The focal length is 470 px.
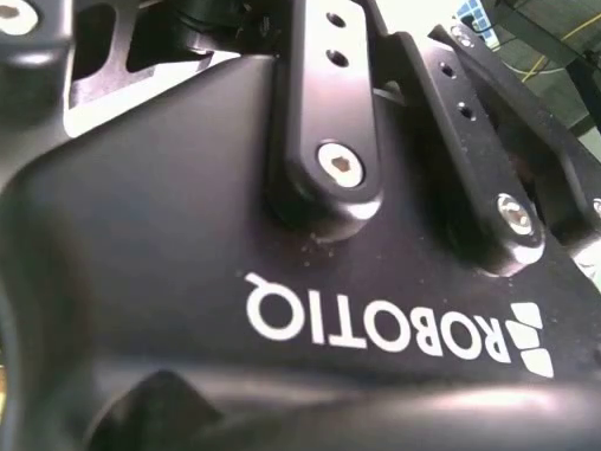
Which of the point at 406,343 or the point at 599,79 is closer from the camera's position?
the point at 406,343

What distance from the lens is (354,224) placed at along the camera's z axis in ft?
0.235

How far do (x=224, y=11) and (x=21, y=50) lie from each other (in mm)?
65

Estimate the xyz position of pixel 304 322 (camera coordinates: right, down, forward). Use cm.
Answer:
(0.1, 1.3, 6.4)

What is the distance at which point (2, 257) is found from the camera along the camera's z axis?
0.204 ft

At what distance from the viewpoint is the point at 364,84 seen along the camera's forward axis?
0.092 metres

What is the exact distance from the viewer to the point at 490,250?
8.0 cm

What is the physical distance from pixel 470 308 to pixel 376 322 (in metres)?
0.019

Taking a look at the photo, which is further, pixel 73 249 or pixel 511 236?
pixel 511 236

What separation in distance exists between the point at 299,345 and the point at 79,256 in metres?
0.030

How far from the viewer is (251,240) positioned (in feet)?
0.224

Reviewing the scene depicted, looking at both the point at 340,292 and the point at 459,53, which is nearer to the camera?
the point at 340,292

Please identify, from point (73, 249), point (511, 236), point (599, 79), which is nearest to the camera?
point (73, 249)

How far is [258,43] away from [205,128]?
0.062m

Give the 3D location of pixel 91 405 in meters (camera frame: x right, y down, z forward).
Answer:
(-0.022, 0.019, 0.051)

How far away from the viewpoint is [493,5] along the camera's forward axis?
1101mm

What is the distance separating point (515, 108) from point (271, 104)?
0.069 m

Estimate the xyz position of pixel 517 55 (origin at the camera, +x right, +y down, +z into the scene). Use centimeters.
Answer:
(58.1, -45.5, 122.0)

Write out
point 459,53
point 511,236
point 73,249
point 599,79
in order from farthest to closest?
point 599,79 > point 459,53 > point 511,236 > point 73,249

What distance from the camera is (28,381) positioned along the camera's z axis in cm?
5.6

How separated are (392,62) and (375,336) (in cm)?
7.4

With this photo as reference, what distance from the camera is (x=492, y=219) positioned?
0.081m

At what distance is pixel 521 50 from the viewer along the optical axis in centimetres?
120.6
